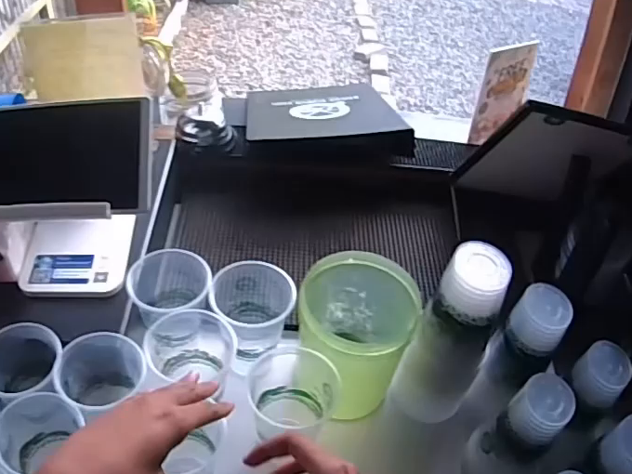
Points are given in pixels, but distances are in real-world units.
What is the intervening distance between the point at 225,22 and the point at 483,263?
148.41 inches

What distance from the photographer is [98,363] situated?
0.533 metres

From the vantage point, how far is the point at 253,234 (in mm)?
800

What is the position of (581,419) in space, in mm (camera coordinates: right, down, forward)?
(310, 190, 575)

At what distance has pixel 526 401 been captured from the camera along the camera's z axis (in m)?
0.495

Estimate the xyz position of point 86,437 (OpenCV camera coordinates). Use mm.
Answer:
(-133, 119, 303)

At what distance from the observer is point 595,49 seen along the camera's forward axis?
29.75 inches

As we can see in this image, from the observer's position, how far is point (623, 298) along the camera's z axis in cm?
65.8

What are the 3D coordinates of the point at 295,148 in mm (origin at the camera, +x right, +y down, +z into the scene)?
(-29, -134, 867)

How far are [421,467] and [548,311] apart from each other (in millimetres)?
223

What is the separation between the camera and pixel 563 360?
70.1 cm

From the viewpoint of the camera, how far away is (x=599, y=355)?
1.759 feet

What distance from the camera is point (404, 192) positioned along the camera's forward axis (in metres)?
0.856

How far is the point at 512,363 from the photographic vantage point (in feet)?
1.909
